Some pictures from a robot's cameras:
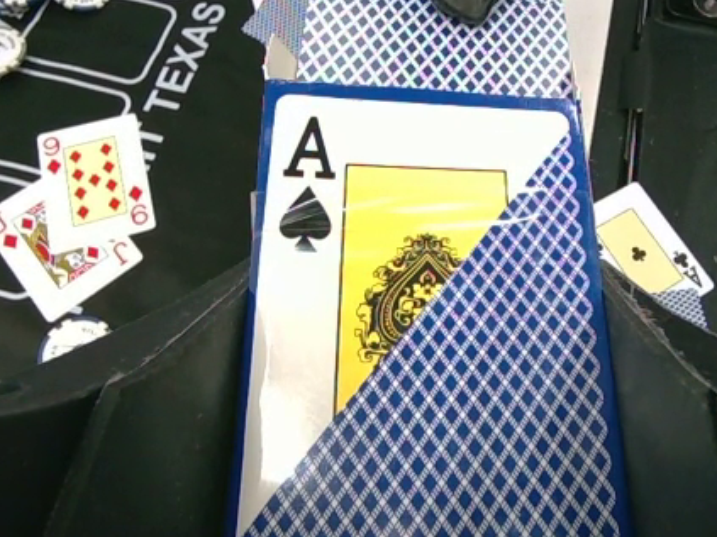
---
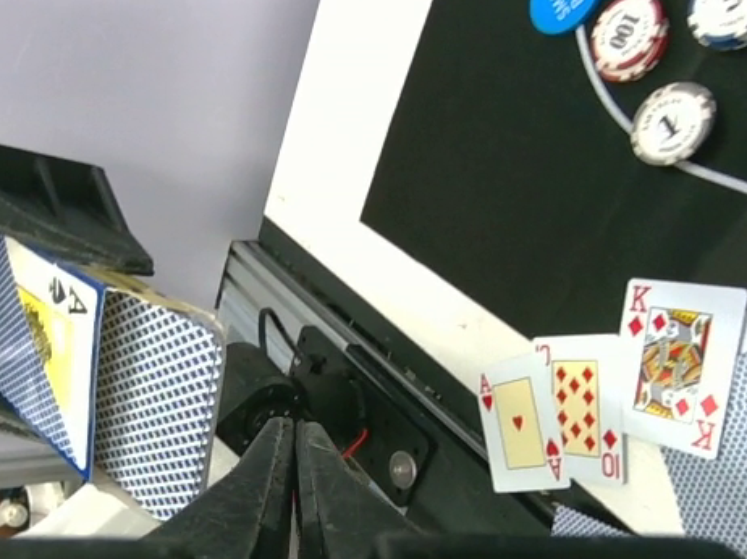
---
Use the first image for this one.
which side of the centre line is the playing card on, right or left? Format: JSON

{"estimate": "left"}

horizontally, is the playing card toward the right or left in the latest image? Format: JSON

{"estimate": "right"}

